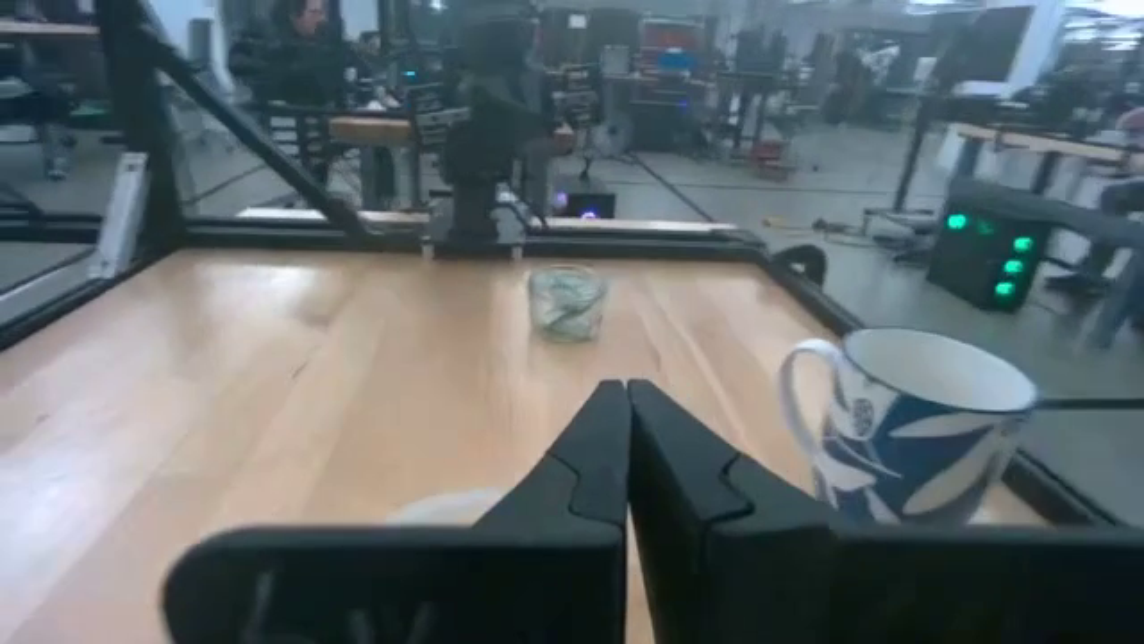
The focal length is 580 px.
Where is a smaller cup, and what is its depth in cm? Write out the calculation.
Pixel: (571, 308)
Endpoints: (529, 304), (603, 304)
Span in the image = 603 − 529 = 74 px
Actual span ≈ 6.7 cm
Distance from the camera = focal length × actual span / span in the image = 580 × 6.7 / 74 = 52.5 cm
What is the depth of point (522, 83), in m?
0.521
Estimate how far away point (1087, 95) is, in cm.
326.9
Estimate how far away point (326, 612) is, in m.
0.036
